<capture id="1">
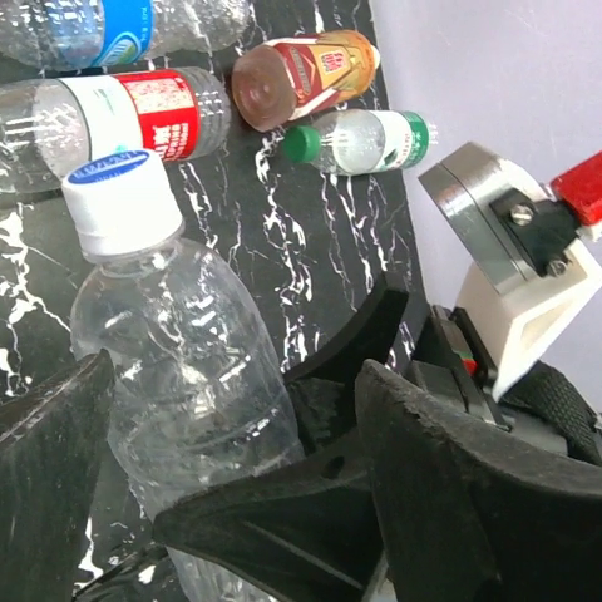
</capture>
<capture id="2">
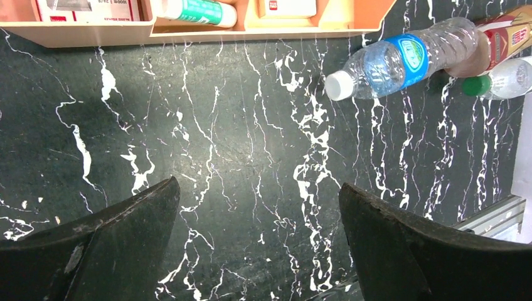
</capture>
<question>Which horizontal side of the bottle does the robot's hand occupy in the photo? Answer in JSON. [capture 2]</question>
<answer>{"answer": "left"}</answer>
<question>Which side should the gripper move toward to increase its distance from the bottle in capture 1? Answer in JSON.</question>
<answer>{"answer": "right"}</answer>
